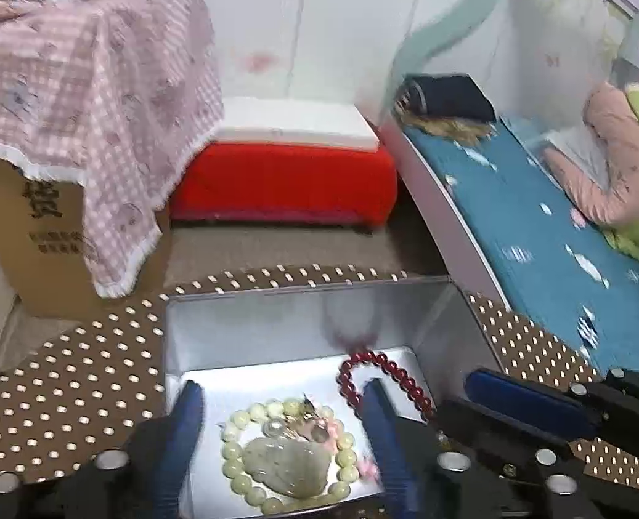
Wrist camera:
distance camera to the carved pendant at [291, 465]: 16.4 cm
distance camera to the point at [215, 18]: 111.0 cm
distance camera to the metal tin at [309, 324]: 18.8 cm
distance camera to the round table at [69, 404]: 16.8 cm
